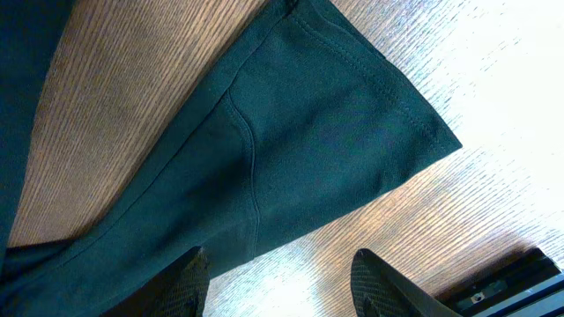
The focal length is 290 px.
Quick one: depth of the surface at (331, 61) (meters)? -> Around 0.151 m.
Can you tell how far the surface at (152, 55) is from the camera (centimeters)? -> Around 16.4 cm.
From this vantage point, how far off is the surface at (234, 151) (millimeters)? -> The depth is 182 mm.
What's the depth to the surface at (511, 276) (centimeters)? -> The camera is 18.9 cm from the surface at (511, 276).
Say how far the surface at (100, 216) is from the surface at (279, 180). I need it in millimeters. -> approx 152 mm
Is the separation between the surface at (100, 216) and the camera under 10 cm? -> No.
